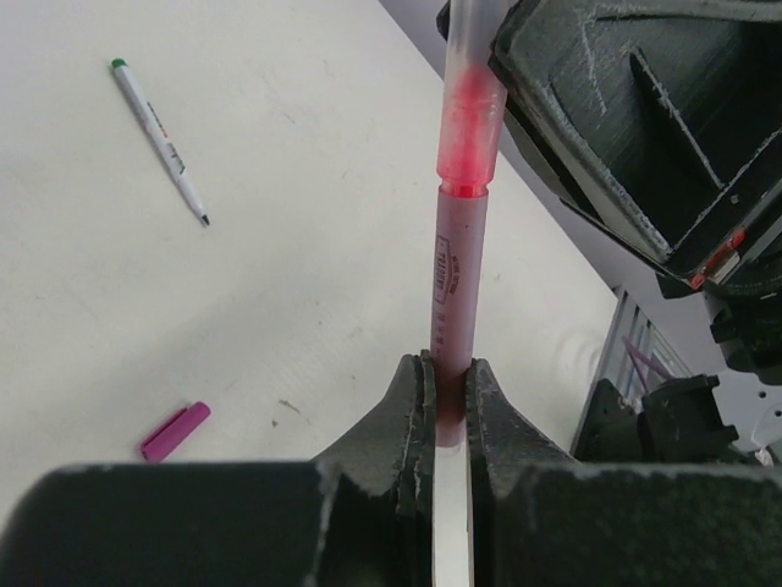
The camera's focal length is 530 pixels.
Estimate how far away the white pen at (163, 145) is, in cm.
37.3
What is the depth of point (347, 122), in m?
0.523
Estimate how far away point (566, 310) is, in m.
0.650
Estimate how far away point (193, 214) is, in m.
0.366
